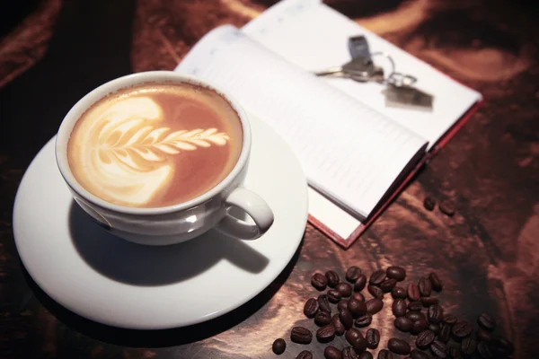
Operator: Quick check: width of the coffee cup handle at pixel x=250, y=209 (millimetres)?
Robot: 25
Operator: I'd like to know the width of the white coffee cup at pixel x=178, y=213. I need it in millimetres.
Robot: 86
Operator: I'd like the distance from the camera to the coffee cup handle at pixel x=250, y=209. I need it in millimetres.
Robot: 343
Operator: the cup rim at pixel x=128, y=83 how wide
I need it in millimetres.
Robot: 103
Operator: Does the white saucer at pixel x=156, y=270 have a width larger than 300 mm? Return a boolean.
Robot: false
